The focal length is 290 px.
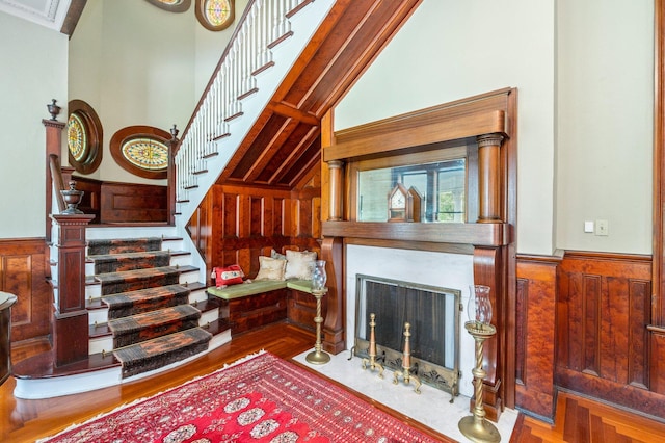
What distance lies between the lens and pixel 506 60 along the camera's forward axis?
1.97 m

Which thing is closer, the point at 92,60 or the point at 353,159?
the point at 353,159

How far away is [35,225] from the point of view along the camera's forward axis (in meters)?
3.07

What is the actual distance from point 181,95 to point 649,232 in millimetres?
6831

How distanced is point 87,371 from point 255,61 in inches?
116

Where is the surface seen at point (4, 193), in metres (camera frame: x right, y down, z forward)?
(-3.29, -0.28, 2.91)

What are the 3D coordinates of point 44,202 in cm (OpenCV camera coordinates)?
(-311, -21, 312)

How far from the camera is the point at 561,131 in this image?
219 centimetres

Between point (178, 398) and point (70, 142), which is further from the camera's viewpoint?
point (70, 142)

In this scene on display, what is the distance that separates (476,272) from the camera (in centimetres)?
193

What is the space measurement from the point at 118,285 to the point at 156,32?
193 inches

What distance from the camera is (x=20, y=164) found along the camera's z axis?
2982 millimetres

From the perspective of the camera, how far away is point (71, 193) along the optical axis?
7.75ft

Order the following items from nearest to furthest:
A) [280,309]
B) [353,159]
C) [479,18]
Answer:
1. [479,18]
2. [353,159]
3. [280,309]

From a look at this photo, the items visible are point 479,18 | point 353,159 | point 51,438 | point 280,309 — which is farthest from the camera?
point 280,309

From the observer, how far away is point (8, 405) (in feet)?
6.59

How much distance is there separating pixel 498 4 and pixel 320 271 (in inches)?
95.6

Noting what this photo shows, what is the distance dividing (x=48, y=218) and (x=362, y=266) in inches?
133

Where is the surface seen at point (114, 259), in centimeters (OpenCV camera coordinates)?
(-238, 41, 316)

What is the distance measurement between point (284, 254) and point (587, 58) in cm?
358

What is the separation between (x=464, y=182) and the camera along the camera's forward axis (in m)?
2.15

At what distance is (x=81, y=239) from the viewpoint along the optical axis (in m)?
2.37

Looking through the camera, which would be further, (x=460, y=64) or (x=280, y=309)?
(x=280, y=309)
